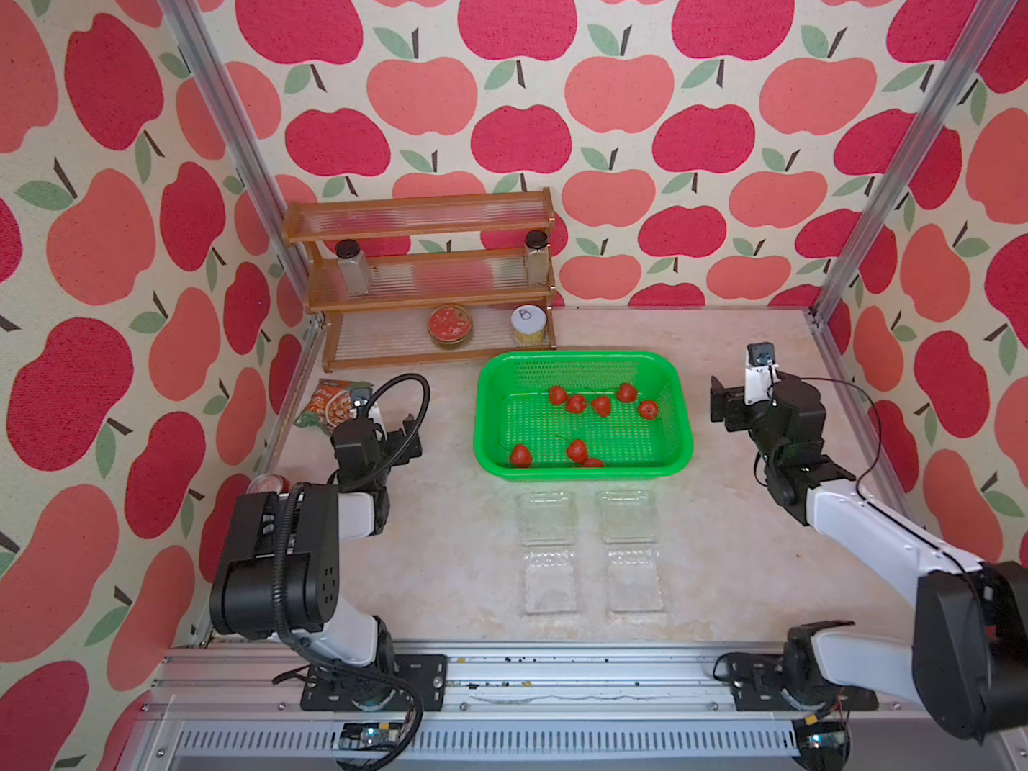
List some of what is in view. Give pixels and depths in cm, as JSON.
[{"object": "wooden shelf rack", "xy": [394, 281], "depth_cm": 116.8}, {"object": "left spice jar", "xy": [350, 254], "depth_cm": 98.3}, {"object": "red gold round tin", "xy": [450, 326], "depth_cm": 113.8}, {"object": "spice jar on shelf", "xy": [537, 250], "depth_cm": 100.2}]
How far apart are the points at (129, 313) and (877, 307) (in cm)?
129.4
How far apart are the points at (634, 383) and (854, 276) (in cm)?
55.3
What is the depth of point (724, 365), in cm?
113.2
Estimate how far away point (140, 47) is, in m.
0.725
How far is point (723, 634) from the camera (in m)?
0.802
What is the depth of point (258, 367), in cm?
102.0
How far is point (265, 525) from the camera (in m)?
0.525
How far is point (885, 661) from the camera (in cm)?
53.2
